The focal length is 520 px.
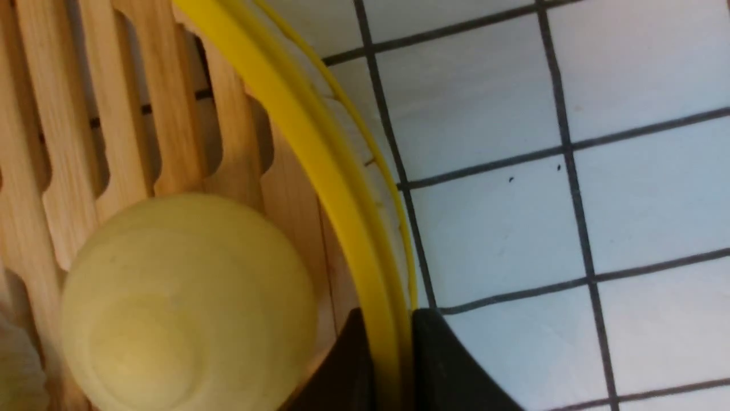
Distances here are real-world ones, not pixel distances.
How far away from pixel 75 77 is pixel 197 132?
0.034m

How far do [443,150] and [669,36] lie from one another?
0.064 metres

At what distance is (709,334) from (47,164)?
0.617ft

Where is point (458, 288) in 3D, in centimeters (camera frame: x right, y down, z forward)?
(2.4, 2.2, 15.4)

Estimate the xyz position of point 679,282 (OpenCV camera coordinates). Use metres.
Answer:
(0.086, 0.019, 0.148)

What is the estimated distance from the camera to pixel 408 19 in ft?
0.455

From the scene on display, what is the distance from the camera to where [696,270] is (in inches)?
5.79

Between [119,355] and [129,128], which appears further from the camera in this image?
[129,128]

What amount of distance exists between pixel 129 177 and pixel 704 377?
0.558 feet

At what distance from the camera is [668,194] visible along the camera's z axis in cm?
14.3

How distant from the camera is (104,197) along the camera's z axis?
131mm

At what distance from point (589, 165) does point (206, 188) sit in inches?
4.01

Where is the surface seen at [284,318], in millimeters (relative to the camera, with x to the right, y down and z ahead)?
(-19, 22, 109)

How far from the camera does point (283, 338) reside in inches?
4.26

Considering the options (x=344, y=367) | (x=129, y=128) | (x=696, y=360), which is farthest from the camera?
(x=696, y=360)

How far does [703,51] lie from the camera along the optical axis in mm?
135

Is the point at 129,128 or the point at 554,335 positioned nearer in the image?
the point at 129,128

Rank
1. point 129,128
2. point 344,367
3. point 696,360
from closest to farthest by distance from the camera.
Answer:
1. point 344,367
2. point 129,128
3. point 696,360

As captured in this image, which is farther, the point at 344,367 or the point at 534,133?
the point at 534,133

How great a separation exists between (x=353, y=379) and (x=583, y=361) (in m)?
0.098

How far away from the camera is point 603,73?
138mm

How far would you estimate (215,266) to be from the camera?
4.05 inches

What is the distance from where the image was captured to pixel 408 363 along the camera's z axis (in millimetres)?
86
